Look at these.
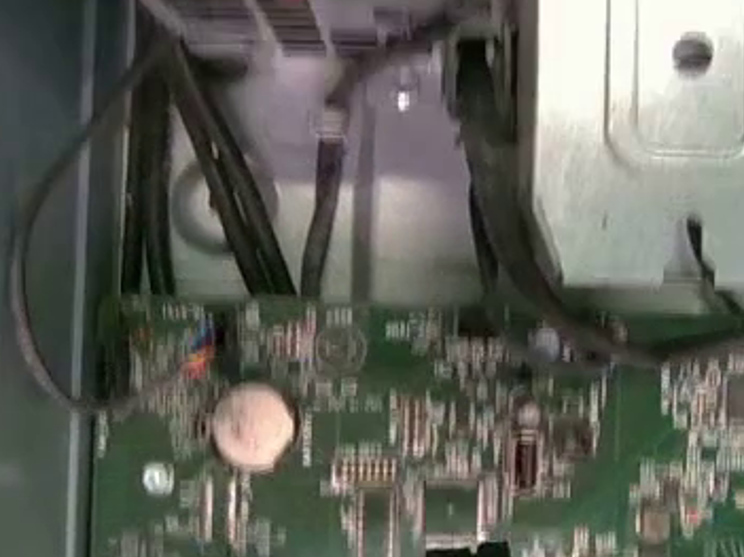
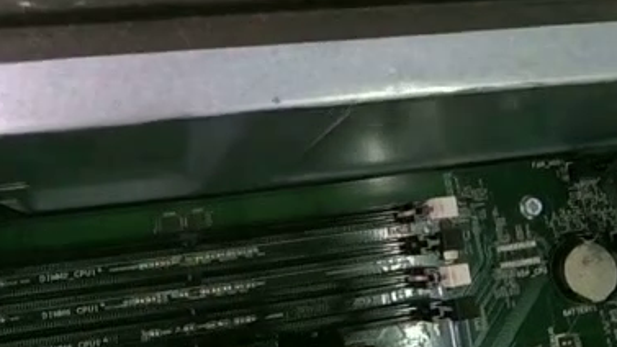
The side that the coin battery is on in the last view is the right.
